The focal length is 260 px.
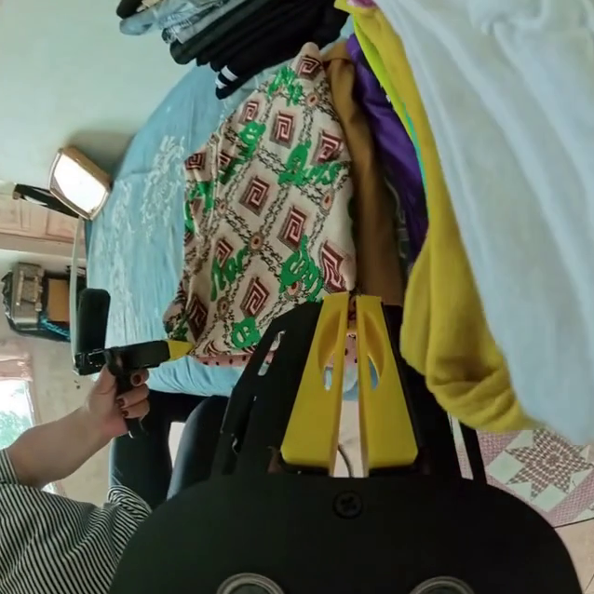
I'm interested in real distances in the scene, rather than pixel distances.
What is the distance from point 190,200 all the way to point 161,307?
1.048ft

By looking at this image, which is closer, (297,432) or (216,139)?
(297,432)

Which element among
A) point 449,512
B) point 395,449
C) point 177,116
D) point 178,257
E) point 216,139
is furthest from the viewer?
point 177,116

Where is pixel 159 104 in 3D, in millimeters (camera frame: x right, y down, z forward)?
(-654, -833, 911)

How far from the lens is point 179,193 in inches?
25.75

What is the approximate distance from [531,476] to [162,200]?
1.560m

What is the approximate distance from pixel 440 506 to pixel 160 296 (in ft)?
2.426

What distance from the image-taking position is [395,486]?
0.144 ft

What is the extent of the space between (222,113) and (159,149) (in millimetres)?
388

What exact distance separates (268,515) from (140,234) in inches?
38.54

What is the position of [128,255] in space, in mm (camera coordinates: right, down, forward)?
(-630, -150, 875)

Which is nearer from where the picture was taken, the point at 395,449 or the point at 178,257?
the point at 395,449

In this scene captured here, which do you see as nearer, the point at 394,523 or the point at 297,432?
the point at 394,523

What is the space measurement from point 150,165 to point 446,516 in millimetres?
1133

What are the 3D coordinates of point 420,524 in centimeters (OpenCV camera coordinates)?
(2.2, 4.5, 3.5)

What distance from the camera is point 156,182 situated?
0.777 meters

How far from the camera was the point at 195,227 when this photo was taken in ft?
1.482

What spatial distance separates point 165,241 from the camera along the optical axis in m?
0.671

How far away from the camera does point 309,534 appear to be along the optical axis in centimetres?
3.8

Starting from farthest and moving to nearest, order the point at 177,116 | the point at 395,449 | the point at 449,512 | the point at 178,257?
1. the point at 177,116
2. the point at 178,257
3. the point at 395,449
4. the point at 449,512

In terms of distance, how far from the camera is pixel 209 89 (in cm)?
64.3

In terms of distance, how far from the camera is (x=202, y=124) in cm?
63.1

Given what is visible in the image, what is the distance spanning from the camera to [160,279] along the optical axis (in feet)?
2.189
